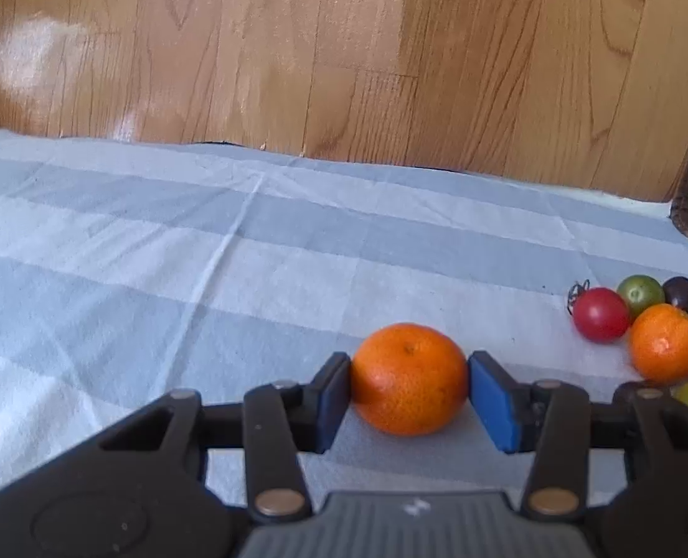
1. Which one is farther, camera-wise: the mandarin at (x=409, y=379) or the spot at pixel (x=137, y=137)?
The spot at pixel (x=137, y=137) is farther.
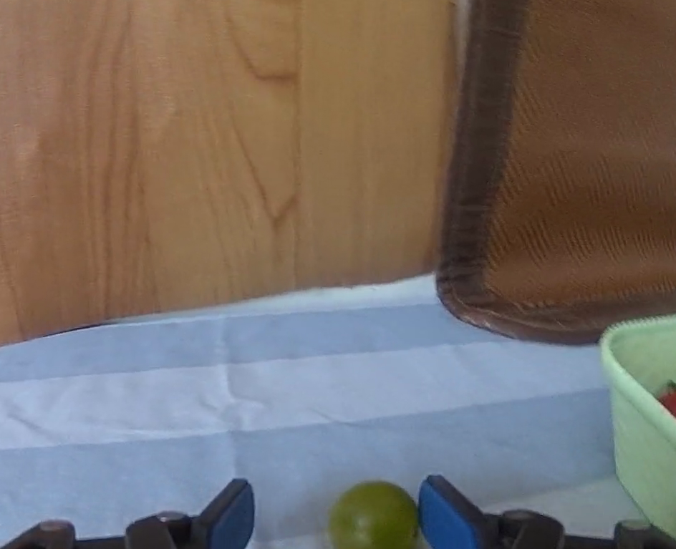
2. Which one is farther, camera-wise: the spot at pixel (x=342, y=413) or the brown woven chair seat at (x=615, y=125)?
The brown woven chair seat at (x=615, y=125) is farther.
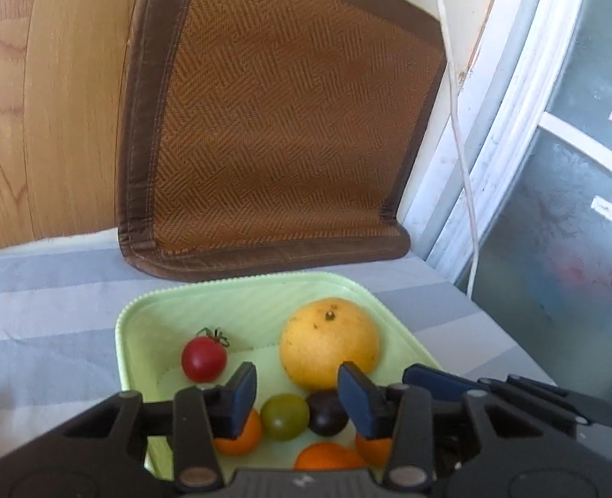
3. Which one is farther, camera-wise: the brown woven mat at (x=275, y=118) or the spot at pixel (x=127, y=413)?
The brown woven mat at (x=275, y=118) is farther.
